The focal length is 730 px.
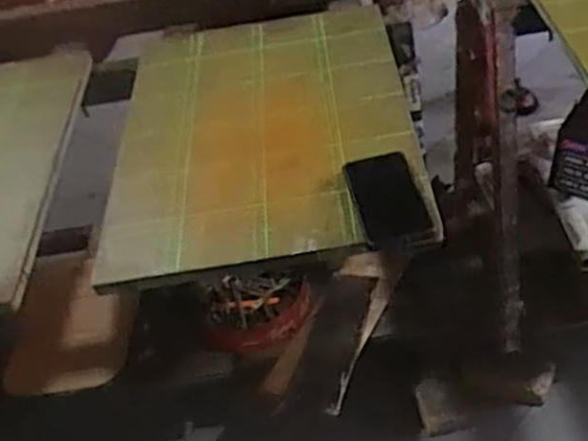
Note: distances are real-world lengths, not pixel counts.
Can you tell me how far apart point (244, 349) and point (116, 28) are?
0.676 meters

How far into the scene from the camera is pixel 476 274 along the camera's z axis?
1.662 metres

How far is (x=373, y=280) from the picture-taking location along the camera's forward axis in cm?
163.6

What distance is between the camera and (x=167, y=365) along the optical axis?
1.604 m

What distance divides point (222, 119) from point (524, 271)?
880 mm

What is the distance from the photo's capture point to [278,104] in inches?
42.41

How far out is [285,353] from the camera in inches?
61.47

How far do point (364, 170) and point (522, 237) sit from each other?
2.825 feet

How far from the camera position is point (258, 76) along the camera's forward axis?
1.121m

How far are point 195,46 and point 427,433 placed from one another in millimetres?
944

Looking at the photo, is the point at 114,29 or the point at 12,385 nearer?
the point at 114,29

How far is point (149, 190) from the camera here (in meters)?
0.945

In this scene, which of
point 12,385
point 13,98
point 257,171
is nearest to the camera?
point 257,171

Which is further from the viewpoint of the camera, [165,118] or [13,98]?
[13,98]

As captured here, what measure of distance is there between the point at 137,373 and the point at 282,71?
0.815m

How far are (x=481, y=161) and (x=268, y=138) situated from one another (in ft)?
3.341

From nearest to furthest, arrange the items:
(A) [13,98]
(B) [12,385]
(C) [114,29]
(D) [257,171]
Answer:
(D) [257,171] → (A) [13,98] → (C) [114,29] → (B) [12,385]

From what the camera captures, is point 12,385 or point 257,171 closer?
point 257,171

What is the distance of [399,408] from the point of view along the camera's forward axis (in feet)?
5.242

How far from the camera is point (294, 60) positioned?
1.139 meters

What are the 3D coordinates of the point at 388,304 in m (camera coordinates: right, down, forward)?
(0.214, 0.190, 1.634)

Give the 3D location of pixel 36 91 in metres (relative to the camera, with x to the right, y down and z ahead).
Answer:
(-0.378, -0.187, 1.168)

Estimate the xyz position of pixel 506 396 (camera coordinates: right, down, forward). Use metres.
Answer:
(0.495, 0.408, 1.635)
